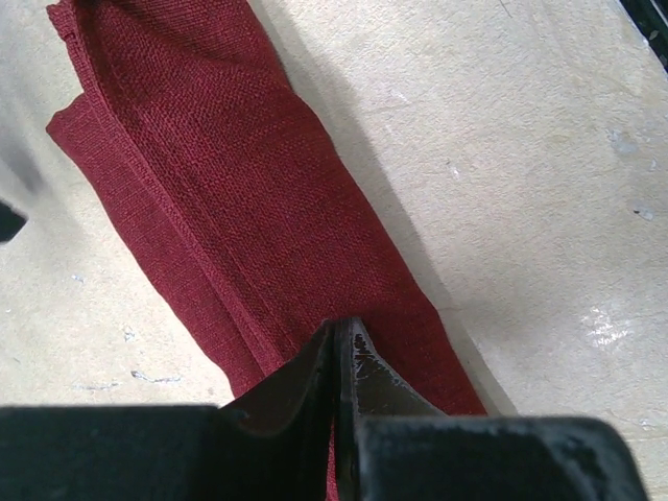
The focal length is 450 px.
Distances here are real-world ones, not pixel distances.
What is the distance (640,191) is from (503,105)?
1.87 inches

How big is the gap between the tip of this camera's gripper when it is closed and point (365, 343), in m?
0.027

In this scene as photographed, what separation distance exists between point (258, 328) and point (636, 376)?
0.415 feet

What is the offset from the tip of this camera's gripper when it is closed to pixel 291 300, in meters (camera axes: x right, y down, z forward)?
(-0.017, -0.010, 0.006)

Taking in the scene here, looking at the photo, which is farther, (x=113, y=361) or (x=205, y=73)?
(x=113, y=361)

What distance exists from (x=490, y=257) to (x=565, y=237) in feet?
0.079

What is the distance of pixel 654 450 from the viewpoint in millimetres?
140

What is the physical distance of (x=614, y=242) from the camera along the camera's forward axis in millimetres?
131

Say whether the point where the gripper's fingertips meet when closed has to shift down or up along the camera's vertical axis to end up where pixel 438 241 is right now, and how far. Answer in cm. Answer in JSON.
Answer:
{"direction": "up", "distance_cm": 2.9}

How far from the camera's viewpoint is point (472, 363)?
0.517 ft

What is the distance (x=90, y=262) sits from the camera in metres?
0.217

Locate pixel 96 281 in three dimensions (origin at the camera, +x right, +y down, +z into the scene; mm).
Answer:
(-111, 15, 219)

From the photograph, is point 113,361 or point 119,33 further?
point 113,361

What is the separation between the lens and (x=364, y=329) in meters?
0.140

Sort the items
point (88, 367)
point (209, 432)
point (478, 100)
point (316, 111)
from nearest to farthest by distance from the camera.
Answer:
1. point (209, 432)
2. point (478, 100)
3. point (316, 111)
4. point (88, 367)

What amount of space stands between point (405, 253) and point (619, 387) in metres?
0.084

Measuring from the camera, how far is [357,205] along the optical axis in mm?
152

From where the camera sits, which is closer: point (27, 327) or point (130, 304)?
point (130, 304)

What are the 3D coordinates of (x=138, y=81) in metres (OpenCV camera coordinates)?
(-0.064, -0.056, 0.153)

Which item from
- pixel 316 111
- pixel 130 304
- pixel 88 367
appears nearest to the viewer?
pixel 316 111

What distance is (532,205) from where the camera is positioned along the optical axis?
5.42 inches

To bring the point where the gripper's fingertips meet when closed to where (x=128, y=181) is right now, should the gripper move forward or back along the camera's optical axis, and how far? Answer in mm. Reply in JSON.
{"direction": "forward", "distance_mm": 27}

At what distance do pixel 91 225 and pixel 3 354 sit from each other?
11.1 cm

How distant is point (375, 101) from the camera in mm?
149

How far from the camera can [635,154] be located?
124 millimetres

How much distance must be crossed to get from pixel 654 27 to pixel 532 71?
3.2 centimetres

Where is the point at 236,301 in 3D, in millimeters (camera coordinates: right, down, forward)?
(-34, 18, 160)
